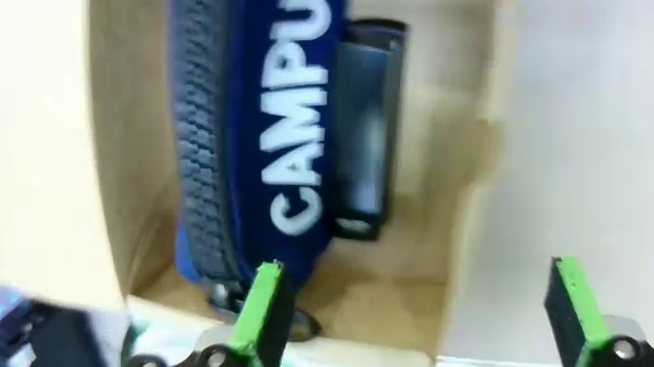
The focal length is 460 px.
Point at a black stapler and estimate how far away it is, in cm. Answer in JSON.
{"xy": [365, 123], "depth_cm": 21.9}
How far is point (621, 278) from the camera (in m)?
0.273
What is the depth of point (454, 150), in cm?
25.8
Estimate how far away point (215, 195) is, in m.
0.172
